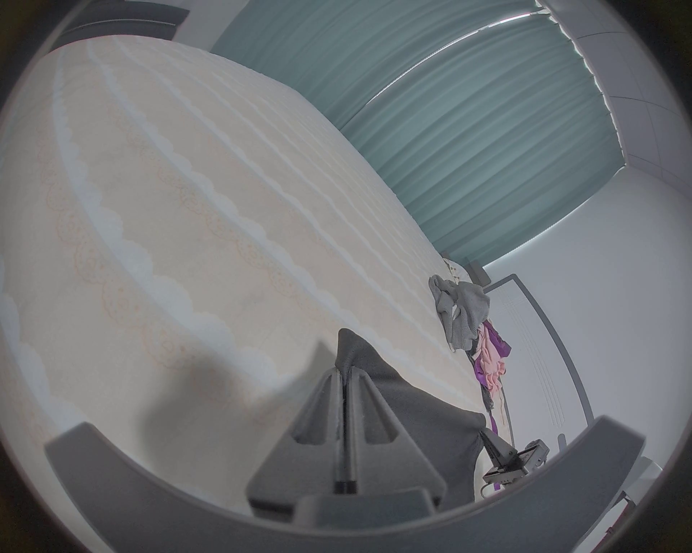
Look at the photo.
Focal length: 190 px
1. Is the surface at (496, 271) farther from the camera than the surface at (395, 364)?
yes
2. which of the surface at (316, 191) and the surface at (407, 116) does the camera see from farther away
Use a full sentence.
Depth comparison of the surface at (316, 191) and the surface at (407, 116): the farther is the surface at (407, 116).
3. Could you work out the distance between the surface at (451, 157) and the surface at (407, 116)? Use a full sentence.
As the crow flies, the surface at (451, 157) to the surface at (407, 116) is 17.1 inches.
4. What's the camera's distance to the surface at (451, 157)? Use a full sentence.
Measured from the camera, the surface at (451, 157) is 44.0 inches away.
5. Say which is nearer to the lens: the surface at (222, 310) or the surface at (451, 303). Use a full sentence.
Between the surface at (222, 310) and the surface at (451, 303), the one more in the foreground is the surface at (222, 310).
6. Could you tell me how far apart the surface at (316, 191) and the surface at (395, 364) really are? Use a full sentence.
The segment joining the surface at (316, 191) and the surface at (395, 364) has a length of 9.6 inches.
